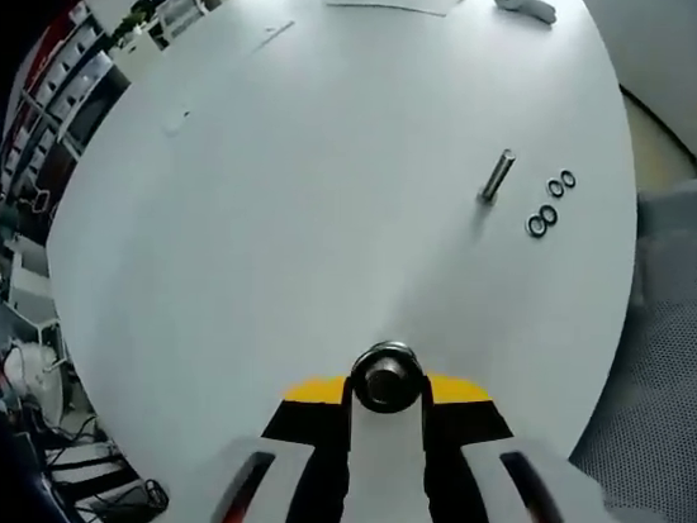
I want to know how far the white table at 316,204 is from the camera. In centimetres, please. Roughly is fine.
Roughly 22 cm
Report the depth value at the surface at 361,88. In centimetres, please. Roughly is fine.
Roughly 25 cm
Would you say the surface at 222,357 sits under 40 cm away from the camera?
Yes
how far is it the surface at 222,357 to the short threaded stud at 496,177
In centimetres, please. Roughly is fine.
Roughly 26 cm
